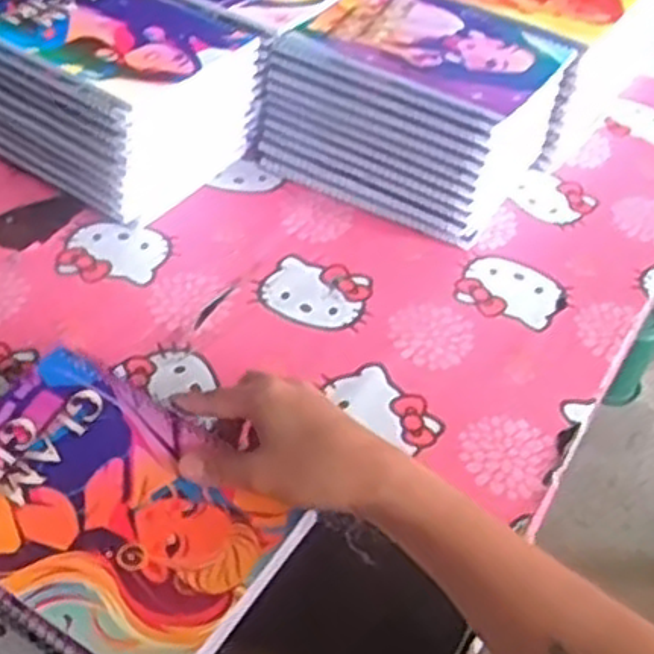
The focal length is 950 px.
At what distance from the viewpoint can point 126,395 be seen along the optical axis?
0.590m

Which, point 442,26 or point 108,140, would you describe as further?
point 442,26

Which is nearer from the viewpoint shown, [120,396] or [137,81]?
[120,396]

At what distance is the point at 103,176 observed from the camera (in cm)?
72.5

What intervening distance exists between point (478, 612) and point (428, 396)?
208mm

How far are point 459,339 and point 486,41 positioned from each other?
0.885ft

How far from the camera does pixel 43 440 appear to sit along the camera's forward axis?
560mm

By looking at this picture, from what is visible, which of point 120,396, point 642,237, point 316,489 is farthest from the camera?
point 642,237

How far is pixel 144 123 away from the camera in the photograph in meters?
0.697

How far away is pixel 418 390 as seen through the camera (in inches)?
26.37

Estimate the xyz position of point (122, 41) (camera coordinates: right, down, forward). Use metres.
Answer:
(-0.163, -0.227, 0.746)

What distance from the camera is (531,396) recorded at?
683 millimetres

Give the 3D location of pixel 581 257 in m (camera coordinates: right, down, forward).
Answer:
(0.211, -0.058, 0.806)

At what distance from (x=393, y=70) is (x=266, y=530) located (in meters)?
0.396

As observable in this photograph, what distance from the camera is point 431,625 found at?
1.747ft

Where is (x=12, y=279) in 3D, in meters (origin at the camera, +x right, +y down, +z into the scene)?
(-0.238, -0.036, 0.706)

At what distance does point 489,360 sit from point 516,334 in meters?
0.040

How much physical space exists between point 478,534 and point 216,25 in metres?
0.494

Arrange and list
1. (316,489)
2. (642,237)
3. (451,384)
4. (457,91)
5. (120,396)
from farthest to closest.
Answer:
(642,237), (457,91), (451,384), (120,396), (316,489)

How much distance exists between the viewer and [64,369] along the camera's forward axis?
59.7 centimetres

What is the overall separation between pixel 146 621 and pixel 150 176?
1.212ft

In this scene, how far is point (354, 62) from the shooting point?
764mm
